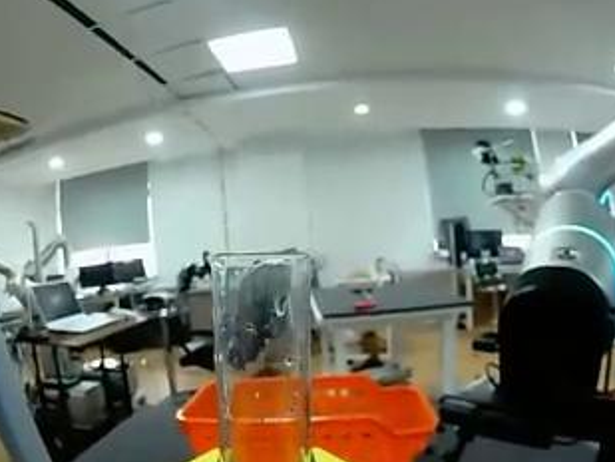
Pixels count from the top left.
> What's the distance from my viewpoint to the test tube near 265,373? Tell me briefly.
Measured from the camera, the test tube near 265,373 is 8 cm away.
> what is distance of point 20,289 to the camera
Tell me briefly.
The camera is separated from point 20,289 by 218 cm.
> Of point 470,192 and point 160,126, which has the smaller depth? Tell me briefly.
Point 470,192 and point 160,126 differ in depth, and the closer of them is point 160,126.
> From the camera, how far is point 293,38? Tell me briefly.
Seen from the camera, point 293,38 lies at a depth of 301 cm.
